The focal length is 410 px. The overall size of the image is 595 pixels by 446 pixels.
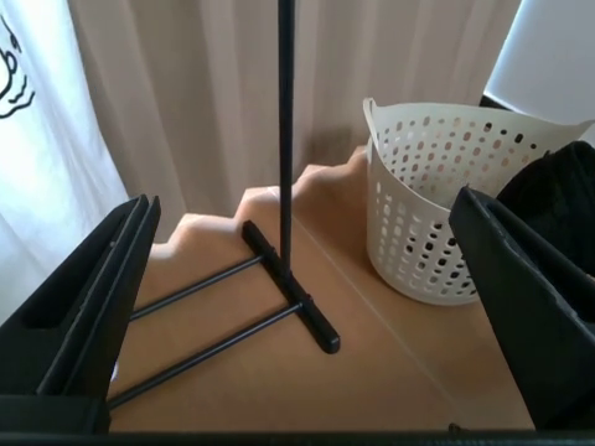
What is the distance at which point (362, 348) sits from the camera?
34.21 inches

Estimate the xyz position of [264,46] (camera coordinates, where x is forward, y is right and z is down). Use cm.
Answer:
(85.9, -7.1, -37.7)

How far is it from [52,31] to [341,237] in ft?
2.60

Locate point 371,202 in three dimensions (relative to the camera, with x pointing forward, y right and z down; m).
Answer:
(0.866, 0.154, -0.044)

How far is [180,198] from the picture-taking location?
104.5 cm

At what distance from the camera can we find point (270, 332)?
0.89 meters

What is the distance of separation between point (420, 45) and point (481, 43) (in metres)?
0.28

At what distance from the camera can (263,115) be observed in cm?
99.0

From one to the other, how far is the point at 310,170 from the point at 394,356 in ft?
1.99

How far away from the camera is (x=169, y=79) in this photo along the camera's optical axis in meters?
0.79

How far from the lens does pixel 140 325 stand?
889mm

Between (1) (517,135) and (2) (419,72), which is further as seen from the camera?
(2) (419,72)

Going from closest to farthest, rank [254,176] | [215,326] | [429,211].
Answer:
[429,211] < [215,326] < [254,176]

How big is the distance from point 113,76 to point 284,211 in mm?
395

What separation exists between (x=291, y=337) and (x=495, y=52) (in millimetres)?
1106

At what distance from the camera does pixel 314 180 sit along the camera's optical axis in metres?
1.25

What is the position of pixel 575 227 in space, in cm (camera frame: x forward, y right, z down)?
(66.7, 44.2, 0.7)

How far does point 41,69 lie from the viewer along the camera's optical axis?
444mm

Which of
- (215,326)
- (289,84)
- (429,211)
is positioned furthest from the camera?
(215,326)

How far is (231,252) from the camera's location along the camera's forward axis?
1047mm

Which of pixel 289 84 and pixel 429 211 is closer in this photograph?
pixel 289 84

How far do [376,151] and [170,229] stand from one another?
0.58 meters

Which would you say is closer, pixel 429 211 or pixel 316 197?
pixel 429 211
